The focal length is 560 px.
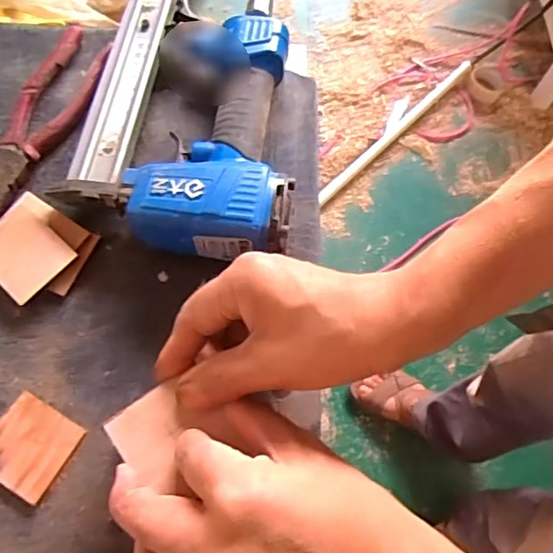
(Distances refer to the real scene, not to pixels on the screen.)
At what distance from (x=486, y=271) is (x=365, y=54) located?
4.583 ft

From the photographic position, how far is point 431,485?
1163mm

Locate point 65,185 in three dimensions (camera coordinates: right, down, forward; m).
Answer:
(-0.146, -0.063, 0.386)

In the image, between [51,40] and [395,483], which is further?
[395,483]

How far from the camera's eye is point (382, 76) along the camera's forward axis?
149.7 centimetres

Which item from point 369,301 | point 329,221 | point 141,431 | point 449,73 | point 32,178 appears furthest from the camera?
point 449,73

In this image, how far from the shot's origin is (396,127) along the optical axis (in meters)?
1.419

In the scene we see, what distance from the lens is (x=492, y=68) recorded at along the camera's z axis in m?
1.512

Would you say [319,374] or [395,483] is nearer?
[319,374]

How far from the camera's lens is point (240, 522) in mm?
244

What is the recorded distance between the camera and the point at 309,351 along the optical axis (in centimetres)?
27.8

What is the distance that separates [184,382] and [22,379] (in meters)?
0.135

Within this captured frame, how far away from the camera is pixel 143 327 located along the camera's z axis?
0.392 meters

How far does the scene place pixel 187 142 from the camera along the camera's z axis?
38.7 cm

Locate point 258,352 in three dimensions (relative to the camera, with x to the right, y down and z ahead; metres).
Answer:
(-0.009, 0.039, 0.287)

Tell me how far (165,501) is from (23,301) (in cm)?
17.9

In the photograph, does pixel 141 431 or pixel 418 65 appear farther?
pixel 418 65

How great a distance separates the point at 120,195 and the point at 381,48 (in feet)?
4.416

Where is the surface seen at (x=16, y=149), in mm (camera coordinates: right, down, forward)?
(-196, -95, 418)

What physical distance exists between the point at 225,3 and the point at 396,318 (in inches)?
60.88

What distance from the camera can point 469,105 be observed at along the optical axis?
1.482 metres

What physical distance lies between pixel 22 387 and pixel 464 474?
1036mm

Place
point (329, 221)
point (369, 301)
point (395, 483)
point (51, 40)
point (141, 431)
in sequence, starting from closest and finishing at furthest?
point (369, 301) → point (141, 431) → point (51, 40) → point (395, 483) → point (329, 221)
